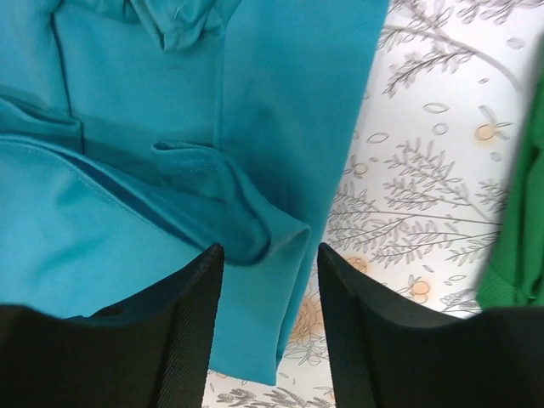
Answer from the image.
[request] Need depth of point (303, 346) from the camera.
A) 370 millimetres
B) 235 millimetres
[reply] B
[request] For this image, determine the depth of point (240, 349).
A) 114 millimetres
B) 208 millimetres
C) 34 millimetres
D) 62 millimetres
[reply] B
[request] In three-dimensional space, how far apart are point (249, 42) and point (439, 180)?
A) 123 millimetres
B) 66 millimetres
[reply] A
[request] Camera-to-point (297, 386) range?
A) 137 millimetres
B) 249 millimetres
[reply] B
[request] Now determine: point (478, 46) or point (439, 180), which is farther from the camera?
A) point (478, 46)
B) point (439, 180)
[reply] B
